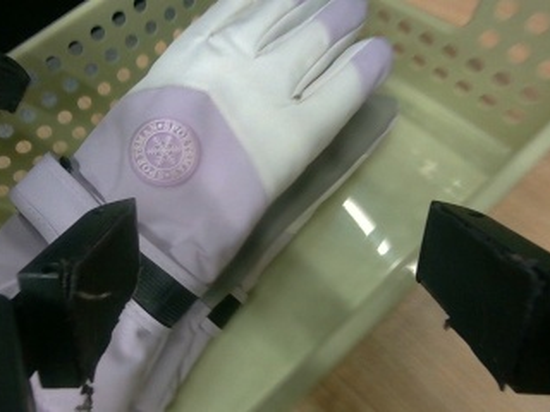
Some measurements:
> At what distance from the camera does the surface at (x=516, y=237) appear?
(a) 5.1 centimeters
(b) 7.9 centimeters
(b)
> Now find how far the surface at (x=360, y=167) is from the surface at (x=85, y=172).
(a) 14.9 centimeters
(b) 8.0 centimeters
(c) 27.7 centimeters
(d) 51.5 centimeters
(a)
> How much distance separates the camera from the surface at (x=30, y=114)?
(a) 42.5 centimeters
(b) 20.1 centimeters
(b)
> Camera-to-surface at (x=502, y=186) range?
(a) 6.9 centimeters
(b) 12.5 centimeters
(c) 3.8 centimeters
(b)
